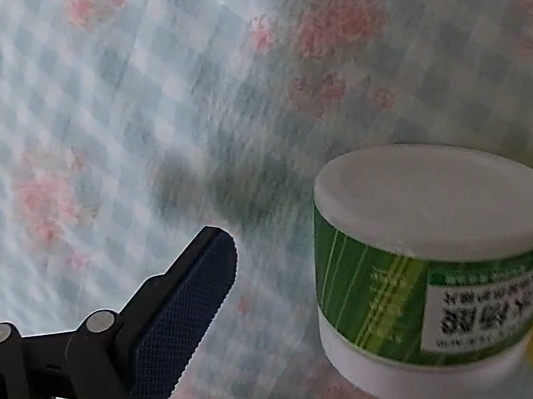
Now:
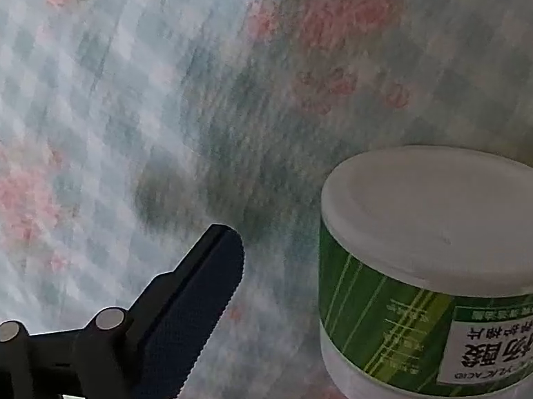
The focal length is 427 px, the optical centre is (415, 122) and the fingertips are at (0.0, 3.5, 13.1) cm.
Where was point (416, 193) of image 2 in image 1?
[398, 179]
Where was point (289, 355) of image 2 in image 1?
[293, 347]
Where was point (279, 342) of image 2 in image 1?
[283, 334]
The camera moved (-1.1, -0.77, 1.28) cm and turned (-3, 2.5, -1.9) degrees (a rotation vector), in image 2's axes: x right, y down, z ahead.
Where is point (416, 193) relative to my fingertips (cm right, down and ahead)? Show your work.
Match in image 1: (398, 179)
Lens distortion: small
With the camera's turn undone = (398, 179) rotated by (3, -2.5, 1.9) degrees = (378, 156)
Parallax in x = 378 - 416 = -38 px
Pixels from centre = 378 - 415 = -37 px
Depth = (focal length * move right - pixels from centre * move ahead) / parallax = (427 * (-1.1) - (-37) * 1.28) / (-38) = (-469.7 - (-47.36)) / (-38) = -422.34 / (-38) = 11.1 cm
Right of the camera = (x - centre x) * depth / focal length = (416 - 415) * 11.1 / 427 = 0.0 cm
Down from the camera = (y - centre y) * depth / focal length = (193 - 122) * 11.1 / 427 = 1.8 cm
From the fingertips = (right, down, depth) - fingertips = (0.0, 1.8, 11.1) - (0.0, 3.5, 13.1) = (0.0, -1.7, -2.0) cm
Would the fingertips close on that exact spot? no
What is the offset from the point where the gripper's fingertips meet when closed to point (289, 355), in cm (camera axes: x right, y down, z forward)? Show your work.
Match in image 1: (293, 347)
Lens distortion: too large to triangulate
Depth by eye ~ 14.0 cm
Right of the camera ~ -4.8 cm
Down from the camera ~ 8.9 cm
From the fingertips = (right, down, depth) - fingertips = (-4.8, 8.9, 14.0) - (0.0, 3.5, 13.1) = (-4.8, 5.4, 0.9) cm
Would the fingertips close on that exact spot? no
